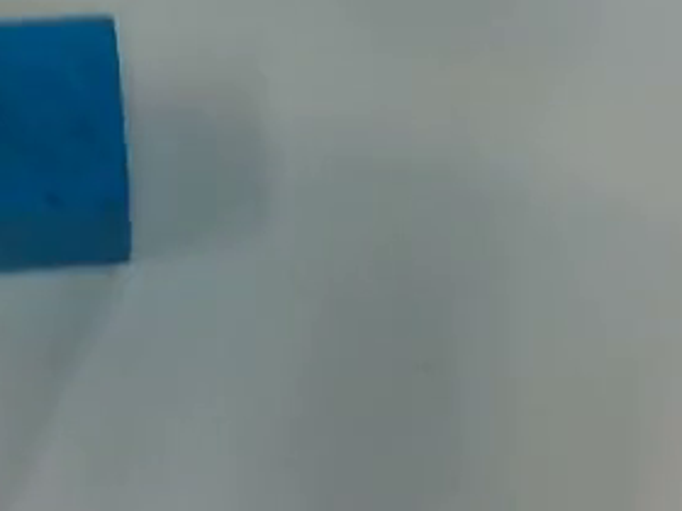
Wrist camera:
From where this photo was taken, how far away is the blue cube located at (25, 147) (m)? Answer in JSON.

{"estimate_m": 0.344}

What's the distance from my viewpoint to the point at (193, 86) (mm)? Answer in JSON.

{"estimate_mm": 409}

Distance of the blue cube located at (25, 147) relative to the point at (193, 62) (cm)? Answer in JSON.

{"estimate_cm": 8.0}

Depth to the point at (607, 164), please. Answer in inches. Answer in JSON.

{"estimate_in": 16.4}

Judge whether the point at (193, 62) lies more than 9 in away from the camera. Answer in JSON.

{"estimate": true}

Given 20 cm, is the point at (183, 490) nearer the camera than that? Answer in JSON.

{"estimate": false}

